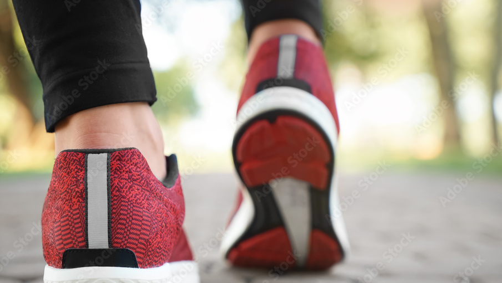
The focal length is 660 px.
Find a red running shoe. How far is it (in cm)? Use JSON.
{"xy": [286, 163], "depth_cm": 46.9}
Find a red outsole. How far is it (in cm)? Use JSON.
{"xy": [277, 162], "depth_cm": 46.9}
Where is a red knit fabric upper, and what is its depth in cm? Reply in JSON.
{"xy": [128, 210], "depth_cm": 35.5}
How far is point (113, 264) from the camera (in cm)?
34.7
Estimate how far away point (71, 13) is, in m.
0.354
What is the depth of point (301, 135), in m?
0.450
